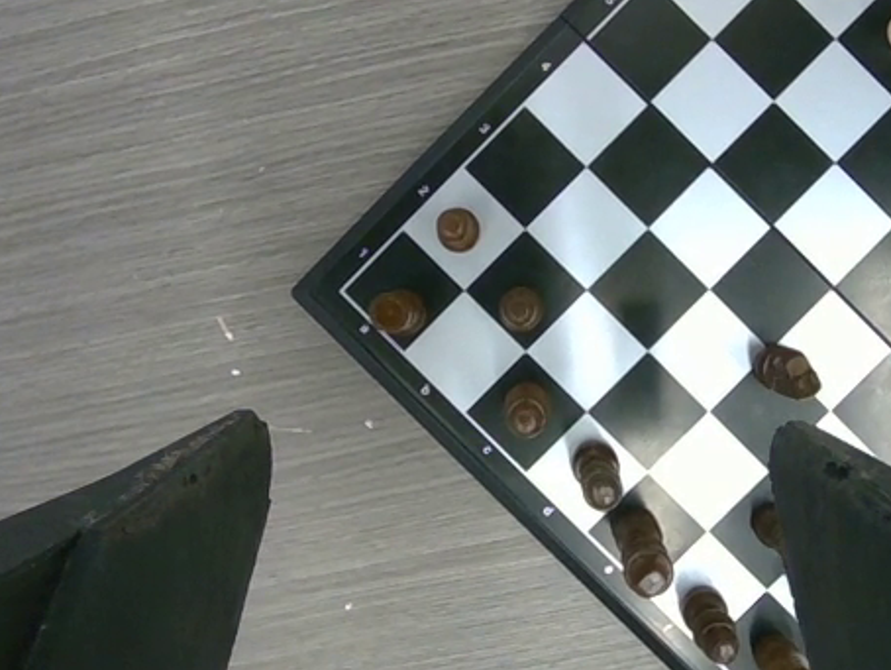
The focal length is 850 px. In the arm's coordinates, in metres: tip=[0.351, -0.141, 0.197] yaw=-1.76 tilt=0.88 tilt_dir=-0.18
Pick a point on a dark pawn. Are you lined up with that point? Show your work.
Dark pawn: at (707, 617)
Spot straight below the gripper: (527, 383)
Offset right in the picture ≈ 0.063 m
Offset up in the picture ≈ -0.082 m
Picture right, in the arm's axes = (cos(yaw), sin(yaw)) = (cos(-1.76), sin(-1.76)) = (-0.188, -0.982)
Picture up, in the arm's axes = (-sin(yaw), cos(yaw)) = (0.982, -0.188)
Move = offset right * picture right + offset up * picture up = 0.063 * (-0.188, -0.982) + (-0.082) * (0.982, -0.188) = (-0.092, -0.046) m
Goal = tip + move = (0.351, -0.141) + (-0.092, -0.046) = (0.259, -0.187) m
Distance to move = sqrt((-0.092)^2 + (-0.046)^2) = 0.103 m
Lined up (within 0.02 m)? 0.103 >= 0.02, so no
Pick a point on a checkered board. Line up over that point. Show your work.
Checkered board: at (719, 177)
Spot straight below the gripper: (527, 383)
Offset right in the picture ≈ 0.069 m
Offset up in the picture ≈ 0.074 m
Picture right, in the arm's axes = (cos(yaw), sin(yaw)) = (cos(-1.76), sin(-1.76)) = (-0.188, -0.982)
Picture up, in the arm's axes = (-sin(yaw), cos(yaw)) = (0.982, -0.188)
Move = offset right * picture right + offset up * picture up = 0.069 * (-0.188, -0.982) + 0.074 * (0.982, -0.188) = (0.060, -0.082) m
Goal = tip + move = (0.351, -0.141) + (0.060, -0.082) = (0.411, -0.223) m
Distance to move = sqrt(0.060^2 + (-0.082)^2) = 0.102 m
Lined up to begin with (within 0.02 m)? 0.102 >= 0.02, so no
